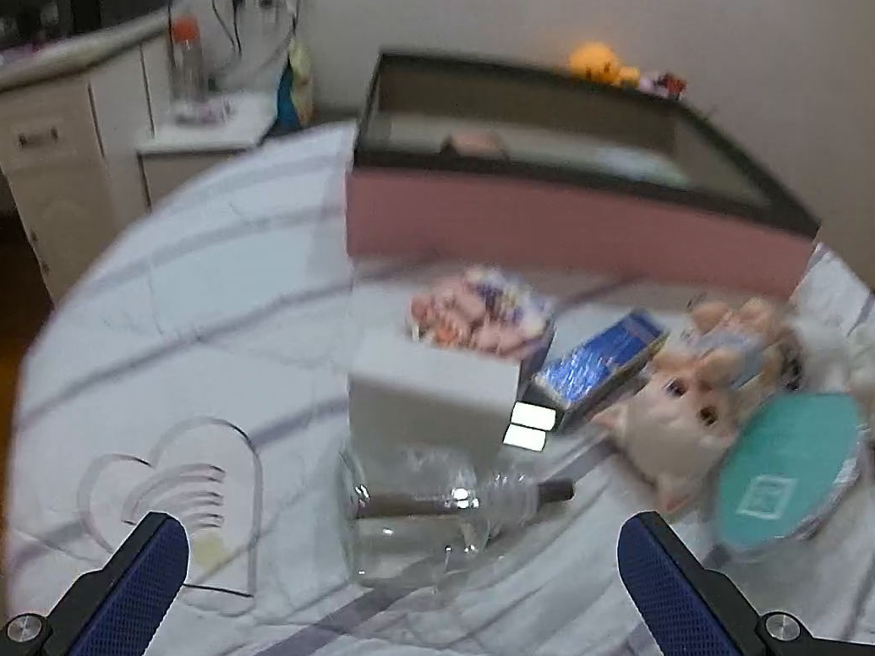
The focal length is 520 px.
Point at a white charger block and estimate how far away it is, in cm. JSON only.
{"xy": [421, 395], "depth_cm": 14.7}
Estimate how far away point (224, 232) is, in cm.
25.0
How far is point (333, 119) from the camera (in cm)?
120.1
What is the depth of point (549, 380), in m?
0.180
